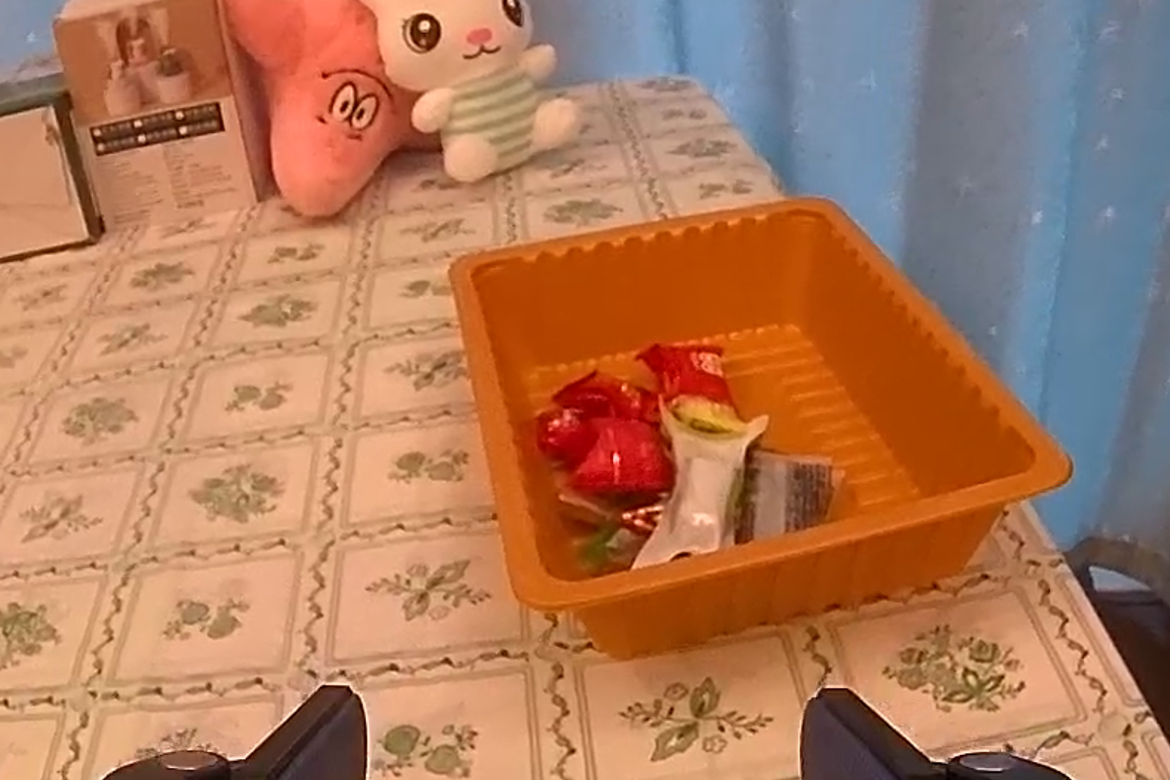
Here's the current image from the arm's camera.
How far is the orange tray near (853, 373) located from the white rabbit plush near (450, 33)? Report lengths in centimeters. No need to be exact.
41 cm.

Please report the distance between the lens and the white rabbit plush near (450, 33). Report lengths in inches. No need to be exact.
30 in.

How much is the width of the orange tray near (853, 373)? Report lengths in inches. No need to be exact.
9 in.

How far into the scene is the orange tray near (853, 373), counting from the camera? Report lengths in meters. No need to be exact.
0.56 m.

